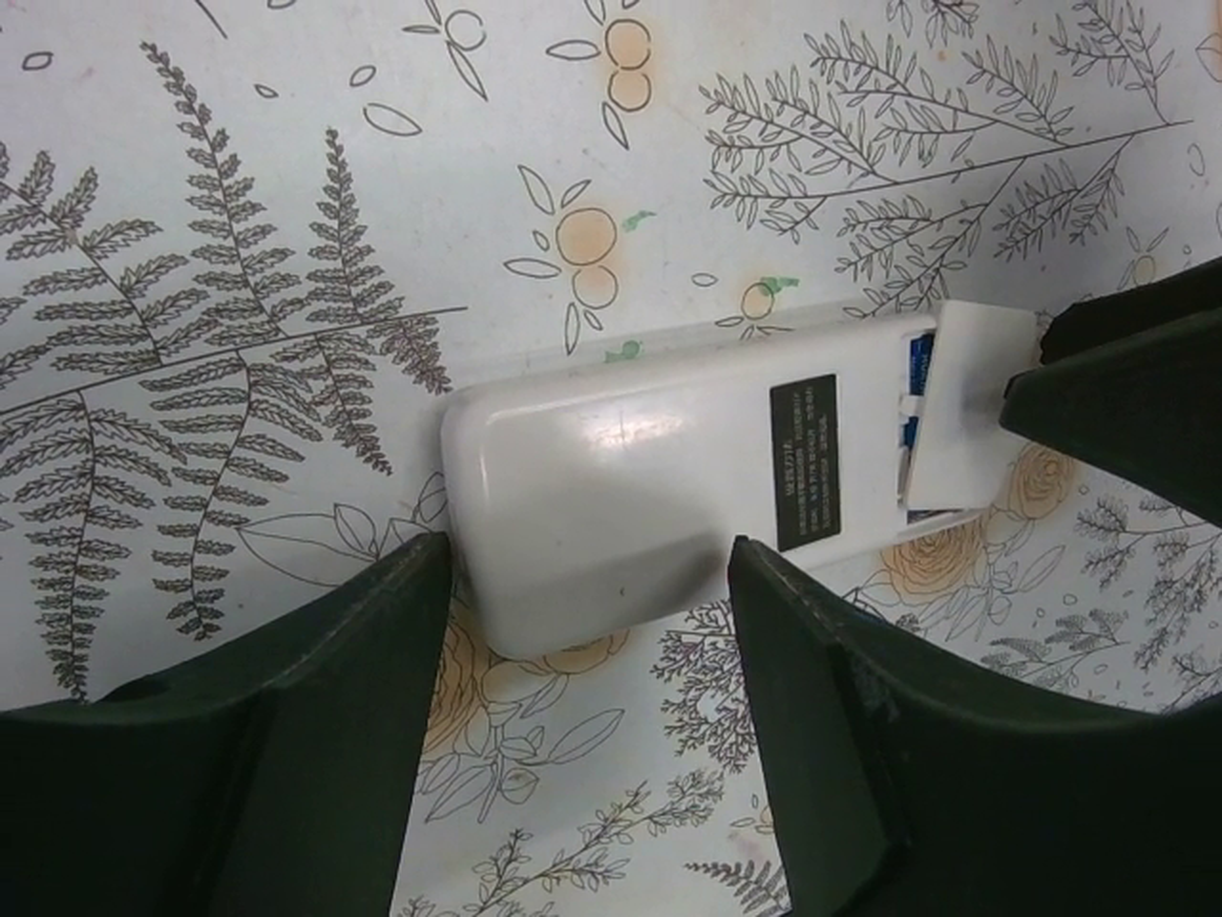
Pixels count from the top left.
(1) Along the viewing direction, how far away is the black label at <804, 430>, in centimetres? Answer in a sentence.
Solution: The distance between the lens and the black label at <804, 430> is 15.7 centimetres.
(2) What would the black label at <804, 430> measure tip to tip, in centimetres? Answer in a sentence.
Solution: The true length of the black label at <804, 430>, not its pixel size, is 3.7 centimetres.
